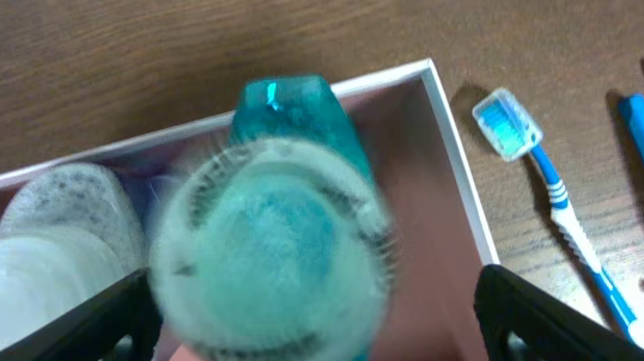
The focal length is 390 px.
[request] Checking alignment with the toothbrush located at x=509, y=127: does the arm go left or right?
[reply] Right.
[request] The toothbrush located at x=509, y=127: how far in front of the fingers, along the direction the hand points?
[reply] 13.0cm.
